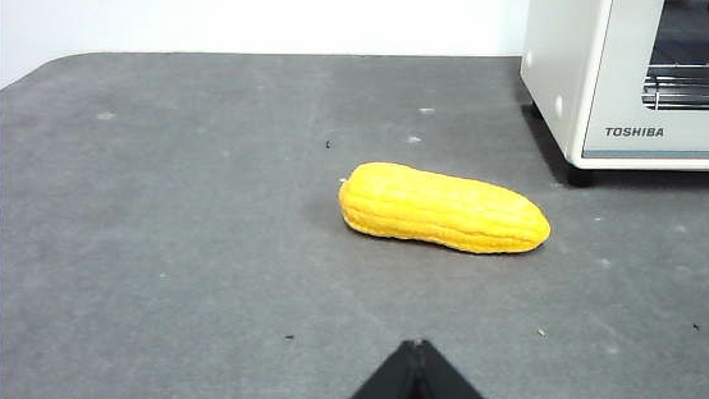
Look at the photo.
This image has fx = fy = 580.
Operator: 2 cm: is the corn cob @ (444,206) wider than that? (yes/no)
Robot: yes
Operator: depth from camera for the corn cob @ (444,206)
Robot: 13.9 in
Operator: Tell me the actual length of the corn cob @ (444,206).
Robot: 5.4 in
